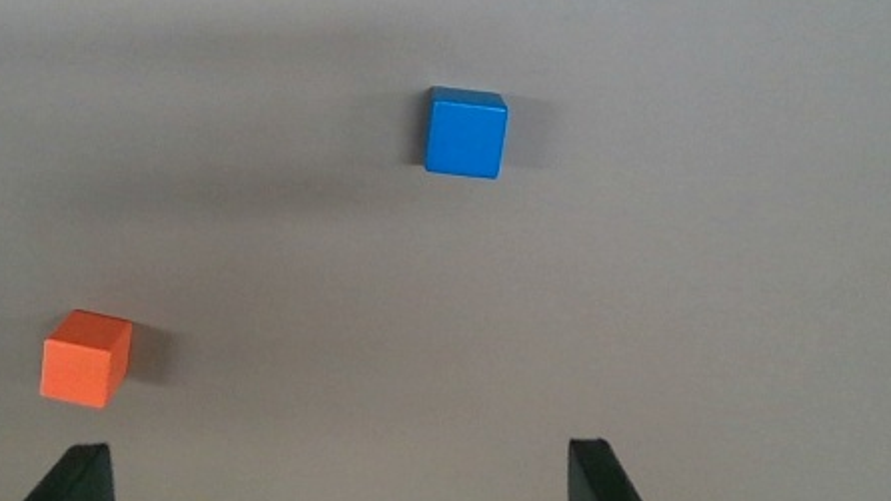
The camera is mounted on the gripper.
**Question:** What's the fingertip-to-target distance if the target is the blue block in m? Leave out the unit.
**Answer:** 0.365

